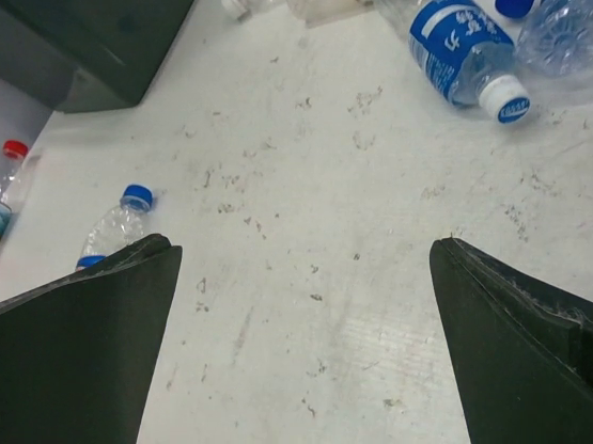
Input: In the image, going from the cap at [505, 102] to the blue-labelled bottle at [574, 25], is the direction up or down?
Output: up
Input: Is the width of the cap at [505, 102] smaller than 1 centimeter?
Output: Nope.
